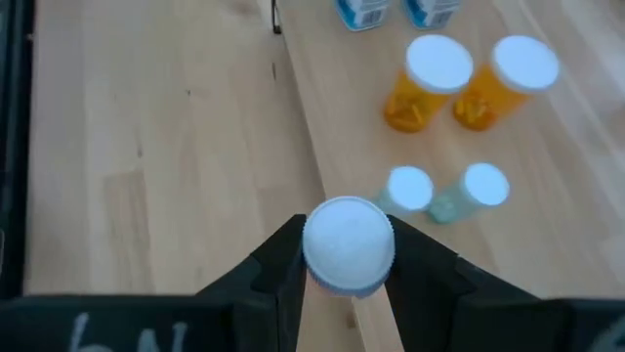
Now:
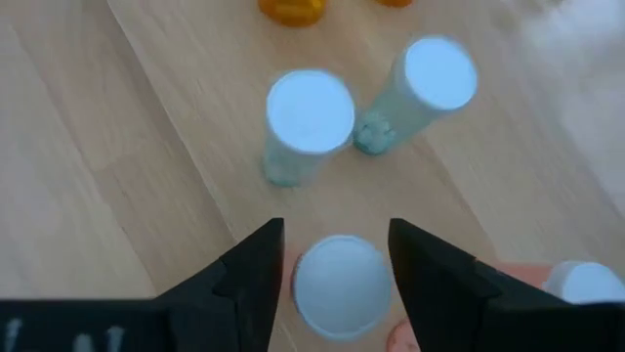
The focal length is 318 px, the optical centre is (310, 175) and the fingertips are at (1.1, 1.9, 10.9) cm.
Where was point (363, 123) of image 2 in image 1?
[436, 201]
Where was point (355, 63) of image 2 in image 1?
[439, 162]
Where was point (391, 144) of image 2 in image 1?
[451, 218]
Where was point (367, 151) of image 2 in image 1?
[435, 219]
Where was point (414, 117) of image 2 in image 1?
[468, 204]
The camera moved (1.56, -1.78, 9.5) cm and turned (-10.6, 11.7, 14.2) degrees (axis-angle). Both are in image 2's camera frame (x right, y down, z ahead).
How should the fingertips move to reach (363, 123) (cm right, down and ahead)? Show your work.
Same point in image 1: (436, 201)
Lens distortion: small
Corrected for the turn = (436, 201) rotated by (10.6, -11.7, -14.2) degrees = (362, 120)
Parallax in y = 120 − 123 = -3 px, too small to triangulate
Depth ≈ 15.0 cm
Right of the camera = (x − centre x) × depth / focal length = (363 − 310) × 15.0 / 318 = 2.5 cm
Down from the camera = (y − centre y) × depth / focal length = (123 − 175) × 15.0 / 318 = -2.5 cm
Offset = (right, down, depth) − fingertips = (2.5, -2.5, 15.0) − (1.1, 1.9, 10.9) = (1.4, -4.4, 4.1) cm
Would the fingertips close on that exact spot? no
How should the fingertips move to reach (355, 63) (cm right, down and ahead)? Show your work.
Same point in image 1: (439, 162)
Lens distortion: small
Corrected for the turn = (439, 162) rotated by (10.6, -11.7, -14.2) degrees = (358, 82)
Parallax in y = 82 − 63 = 19 px
Pixels from centre = 82 − 175 = -93 px
Depth = (focal length × move down − pixels from centre × move ahead) / parallax = (318 × (-1.78) − (-93) × 9.5) / 19 = (-566.04 − (-883.5)) / 19 = 317.46 / 19 = 16.7 cm
Right of the camera = (x − centre x) × depth / focal length = (355 − 310) × 16.7 / 318 = 2.4 cm
Down from the camera = (y − centre y) × depth / focal length = (63 − 175) × 16.7 / 318 = -5.9 cm
Offset = (right, down, depth) − fingertips = (2.4, -5.9, 16.7) − (1.1, 1.9, 10.9) = (1.3, -7.8, 5.8) cm
Would the fingertips close on that exact spot? no
